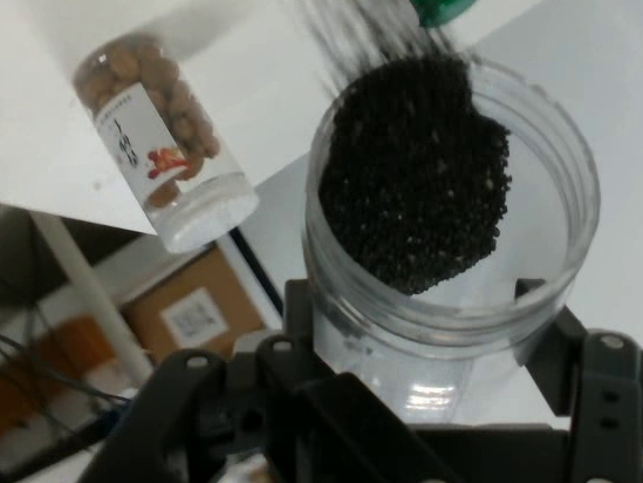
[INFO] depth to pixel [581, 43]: 104.4 cm
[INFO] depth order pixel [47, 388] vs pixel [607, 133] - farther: pixel [47, 388]
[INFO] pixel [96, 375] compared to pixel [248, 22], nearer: pixel [248, 22]
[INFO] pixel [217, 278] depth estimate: 135.0 cm
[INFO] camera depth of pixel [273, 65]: 56.6 cm
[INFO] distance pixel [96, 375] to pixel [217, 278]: 27.7 cm
